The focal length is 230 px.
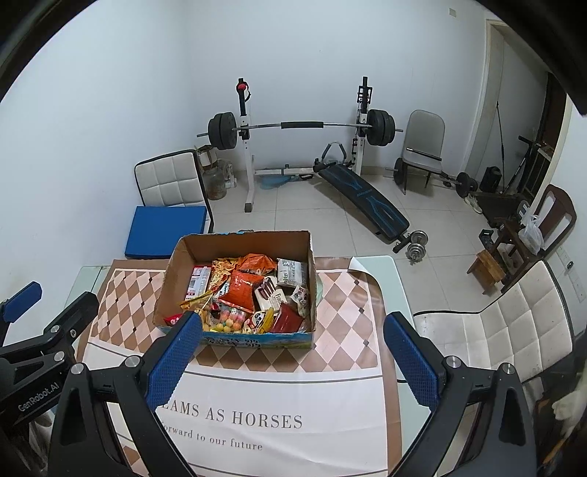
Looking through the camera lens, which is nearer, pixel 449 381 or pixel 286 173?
pixel 449 381

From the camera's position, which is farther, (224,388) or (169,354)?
(224,388)

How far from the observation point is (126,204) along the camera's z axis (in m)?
0.96

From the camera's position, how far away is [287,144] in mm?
2018

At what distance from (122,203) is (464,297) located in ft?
7.36

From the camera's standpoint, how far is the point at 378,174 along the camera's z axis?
2.32 m

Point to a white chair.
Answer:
(505, 323)

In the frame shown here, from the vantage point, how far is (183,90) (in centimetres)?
137.9

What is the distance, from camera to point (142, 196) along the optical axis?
3.583ft

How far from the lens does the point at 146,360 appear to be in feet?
0.23

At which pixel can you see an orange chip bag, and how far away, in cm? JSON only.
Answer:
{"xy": [241, 287], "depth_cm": 48.8}

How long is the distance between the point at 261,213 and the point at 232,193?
18.86 inches

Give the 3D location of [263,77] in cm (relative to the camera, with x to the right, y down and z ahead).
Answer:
(-24.9, -144.5, 151.2)

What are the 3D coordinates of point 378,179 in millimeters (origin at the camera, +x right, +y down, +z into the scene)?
(928, -752, 2262)

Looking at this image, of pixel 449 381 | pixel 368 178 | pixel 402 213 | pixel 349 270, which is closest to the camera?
pixel 449 381

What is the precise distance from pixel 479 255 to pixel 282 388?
5.410 feet

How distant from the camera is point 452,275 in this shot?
55.34 inches

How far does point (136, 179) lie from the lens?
103.0 centimetres

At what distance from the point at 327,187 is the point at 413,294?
1.32 metres

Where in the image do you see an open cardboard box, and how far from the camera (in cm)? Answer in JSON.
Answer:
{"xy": [172, 271], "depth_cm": 50.1}
